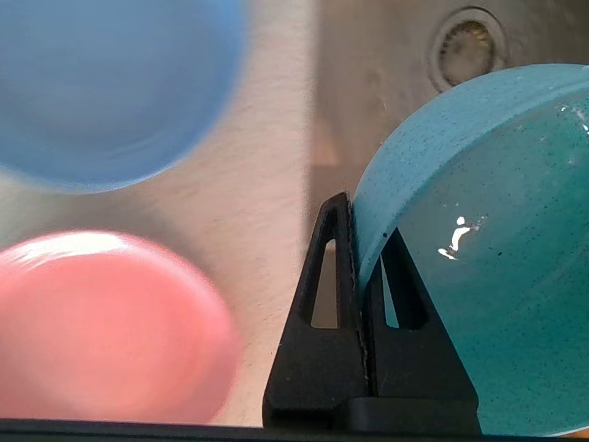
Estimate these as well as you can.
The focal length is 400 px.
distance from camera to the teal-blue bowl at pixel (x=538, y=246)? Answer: 15.7 centimeters
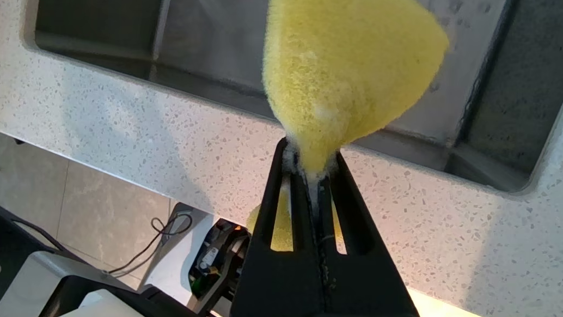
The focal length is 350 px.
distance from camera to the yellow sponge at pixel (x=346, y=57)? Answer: 9.5 centimeters
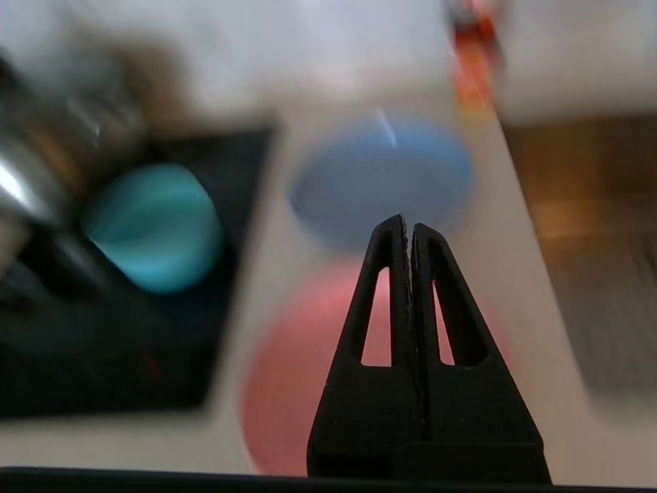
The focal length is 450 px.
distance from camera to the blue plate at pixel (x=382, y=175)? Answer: 52.4 centimeters
